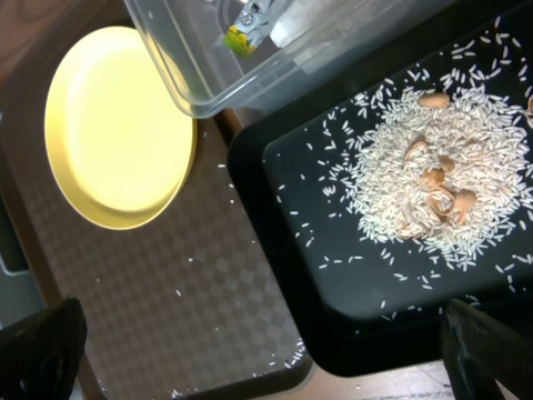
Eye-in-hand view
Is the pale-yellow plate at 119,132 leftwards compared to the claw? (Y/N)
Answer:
Y.
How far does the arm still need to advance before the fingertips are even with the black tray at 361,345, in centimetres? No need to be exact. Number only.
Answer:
13
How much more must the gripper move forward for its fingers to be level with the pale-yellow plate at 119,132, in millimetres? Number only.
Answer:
273
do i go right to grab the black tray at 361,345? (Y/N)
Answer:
Y.
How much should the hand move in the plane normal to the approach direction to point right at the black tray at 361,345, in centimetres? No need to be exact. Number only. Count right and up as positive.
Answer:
[8, -14]
